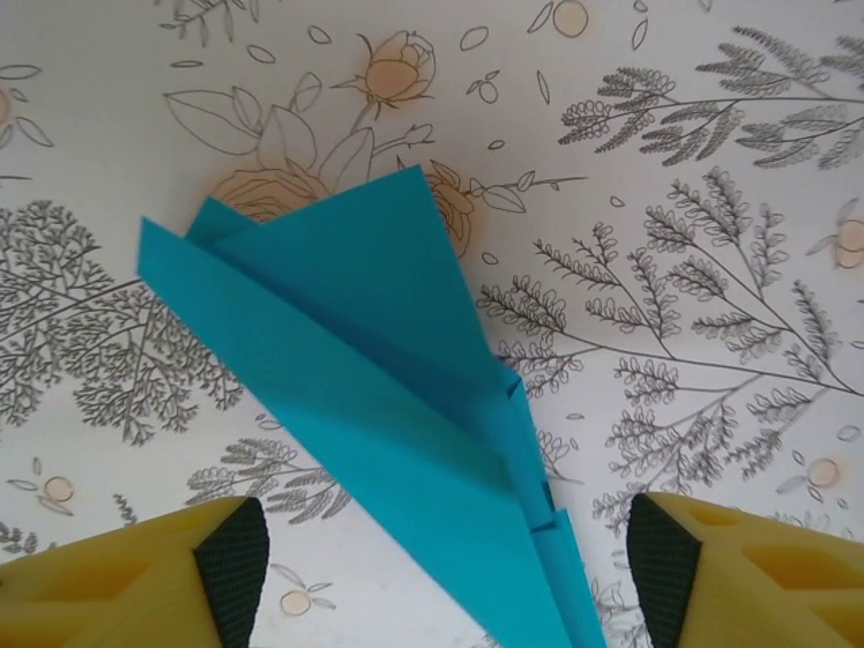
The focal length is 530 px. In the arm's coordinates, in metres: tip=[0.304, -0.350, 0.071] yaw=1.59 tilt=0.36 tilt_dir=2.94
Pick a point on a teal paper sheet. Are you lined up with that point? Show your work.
Teal paper sheet: at (338, 304)
Spot straight below the gripper: (429, 428)
Gap right in the picture ≈ -0.022 m
Gap up in the picture ≈ 0.036 m
Picture right, in the arm's axes = (cos(yaw), sin(yaw)) = (cos(1.59), sin(1.59)) = (-0.019, 1.000)
Picture up, in the arm's axes = (-sin(yaw), cos(yaw)) = (-1.000, -0.019)
Move = gap right × picture right + gap up × picture up = -0.022 × (-0.019, 1.000) + 0.036 × (-1.000, -0.019) = (-0.036, -0.023) m
Target = tip + move = (0.304, -0.350) + (-0.036, -0.023) = (0.268, -0.373) m
Length of the move = √((-0.036)² + (-0.023)²) = 0.043 m
Lined up (within 0.02 m)? 0.043 ≥ 0.02, so no
